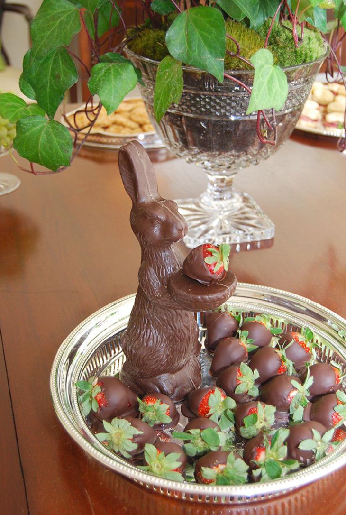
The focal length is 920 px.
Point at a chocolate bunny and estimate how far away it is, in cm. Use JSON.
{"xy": [154, 304], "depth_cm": 71.2}
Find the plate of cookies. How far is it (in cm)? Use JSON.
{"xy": [113, 125], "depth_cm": 124.2}
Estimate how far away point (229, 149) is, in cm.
93.8
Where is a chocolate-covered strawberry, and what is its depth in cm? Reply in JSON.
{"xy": [107, 398], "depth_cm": 69.8}
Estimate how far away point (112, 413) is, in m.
0.70
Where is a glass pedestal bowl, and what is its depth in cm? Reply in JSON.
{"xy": [222, 146], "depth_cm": 93.5}
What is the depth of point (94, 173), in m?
1.16
